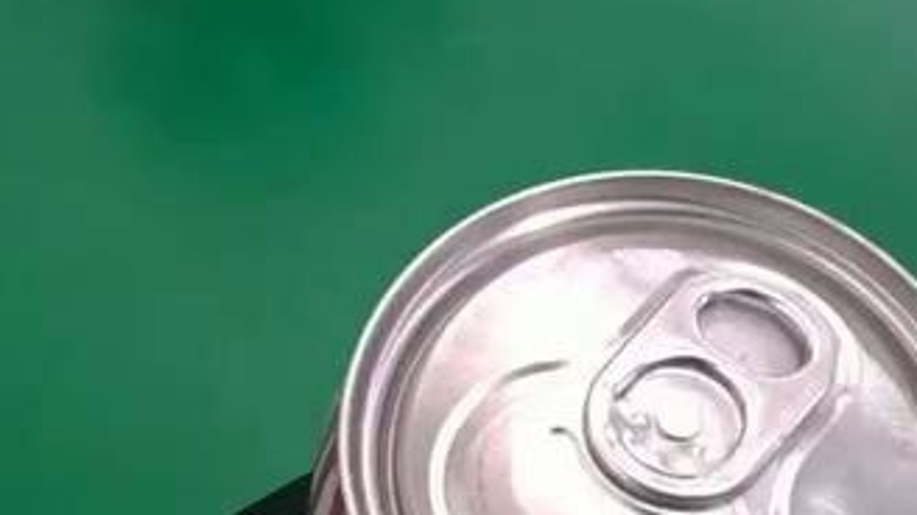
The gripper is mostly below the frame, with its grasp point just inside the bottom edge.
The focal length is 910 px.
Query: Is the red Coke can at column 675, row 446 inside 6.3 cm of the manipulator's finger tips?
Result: yes
